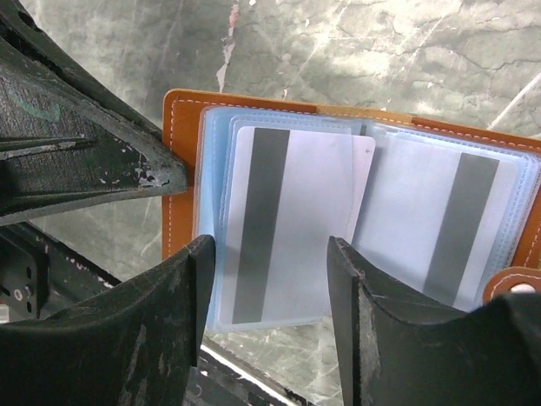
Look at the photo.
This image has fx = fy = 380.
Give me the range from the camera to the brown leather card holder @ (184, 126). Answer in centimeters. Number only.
14.3
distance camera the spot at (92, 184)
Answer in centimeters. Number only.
14.5
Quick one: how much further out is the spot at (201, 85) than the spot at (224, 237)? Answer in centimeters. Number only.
5.9
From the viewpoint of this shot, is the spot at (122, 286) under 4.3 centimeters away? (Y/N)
N
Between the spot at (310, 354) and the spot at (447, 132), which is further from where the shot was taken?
spot at (310, 354)
